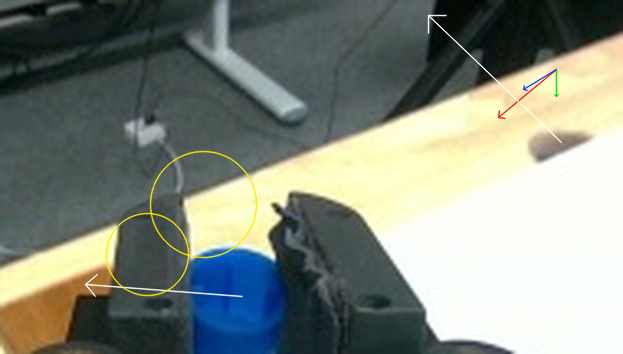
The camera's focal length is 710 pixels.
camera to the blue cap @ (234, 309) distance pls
0.09 m

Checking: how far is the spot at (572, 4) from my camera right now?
1.48 m

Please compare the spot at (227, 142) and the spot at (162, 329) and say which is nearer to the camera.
The spot at (162, 329)

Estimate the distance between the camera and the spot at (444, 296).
0.32 m

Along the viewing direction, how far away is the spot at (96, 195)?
1.36 m

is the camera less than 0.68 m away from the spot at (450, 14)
No

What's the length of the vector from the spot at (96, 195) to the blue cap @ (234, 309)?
1.34 m

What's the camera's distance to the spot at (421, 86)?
1.57 m

